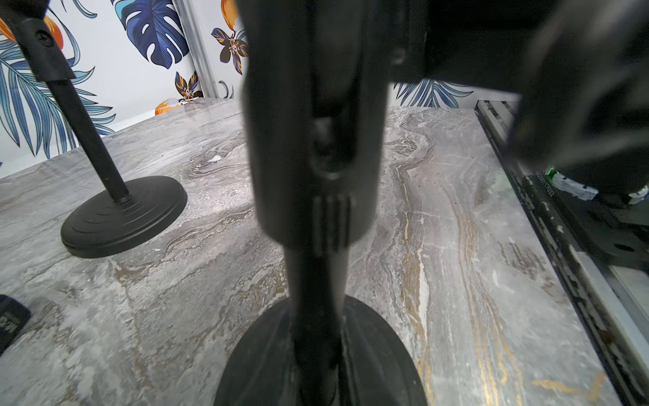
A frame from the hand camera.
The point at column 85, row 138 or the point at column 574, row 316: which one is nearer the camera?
the point at column 574, row 316

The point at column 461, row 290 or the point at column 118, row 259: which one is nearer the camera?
the point at column 461, row 290

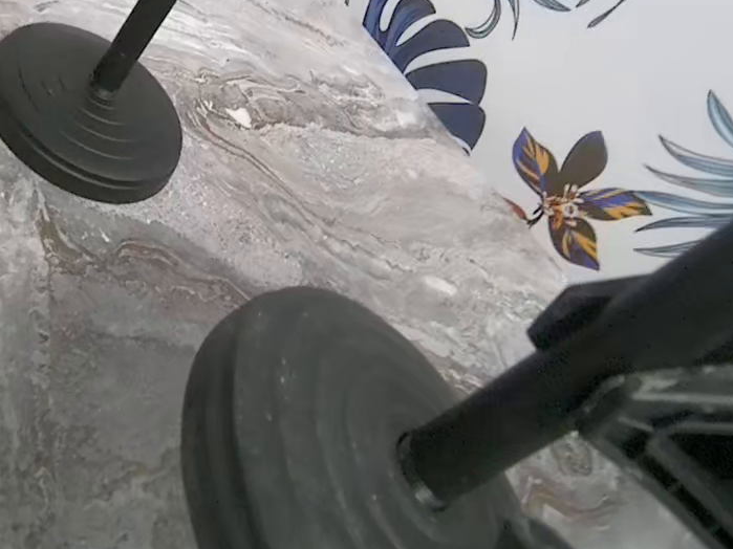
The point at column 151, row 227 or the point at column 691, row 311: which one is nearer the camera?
the point at column 691, row 311

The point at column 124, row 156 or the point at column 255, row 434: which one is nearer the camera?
the point at column 255, row 434

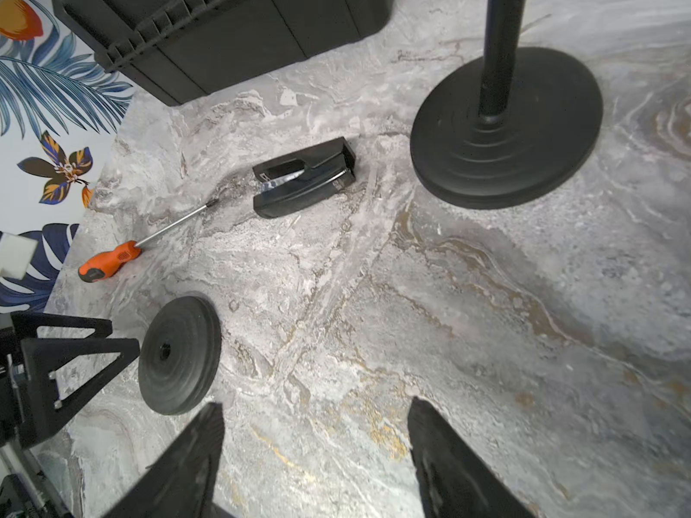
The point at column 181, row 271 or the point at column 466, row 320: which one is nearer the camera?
the point at column 466, row 320

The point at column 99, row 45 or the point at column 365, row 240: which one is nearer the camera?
the point at column 365, row 240

